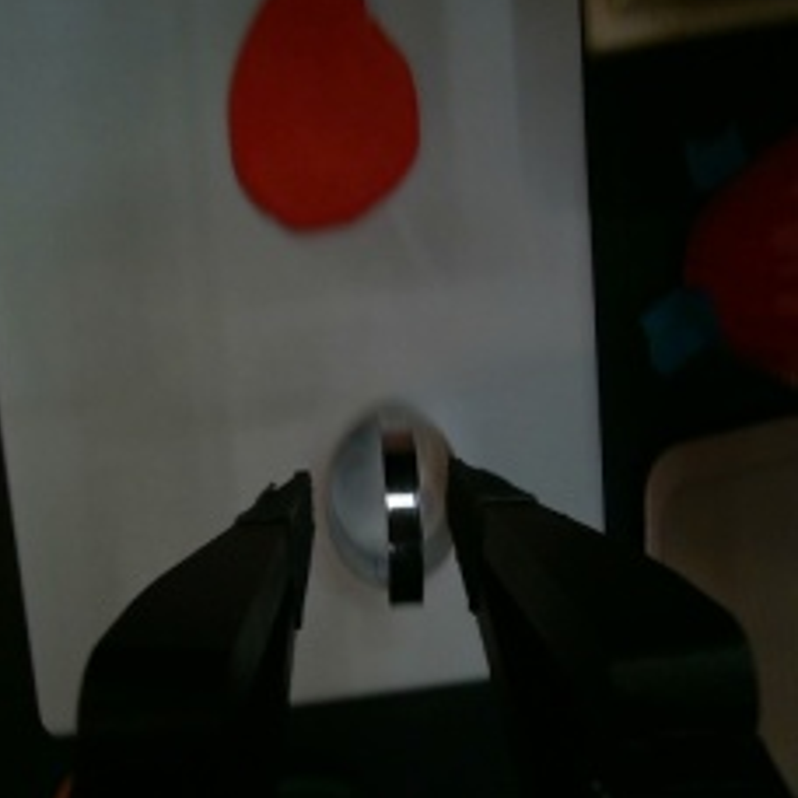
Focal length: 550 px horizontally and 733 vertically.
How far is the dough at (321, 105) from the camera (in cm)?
24.1
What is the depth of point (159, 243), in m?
0.24
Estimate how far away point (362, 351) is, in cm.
24.9
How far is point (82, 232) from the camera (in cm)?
24.3
